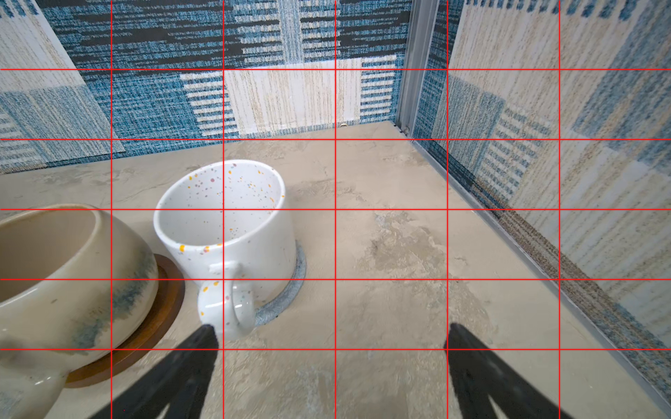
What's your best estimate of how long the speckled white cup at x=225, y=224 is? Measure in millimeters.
~135 mm.
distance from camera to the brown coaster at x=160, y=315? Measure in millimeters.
~204 mm.
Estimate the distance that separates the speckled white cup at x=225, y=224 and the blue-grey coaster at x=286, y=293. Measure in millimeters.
~88 mm.
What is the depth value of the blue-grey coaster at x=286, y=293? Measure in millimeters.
~219 mm.
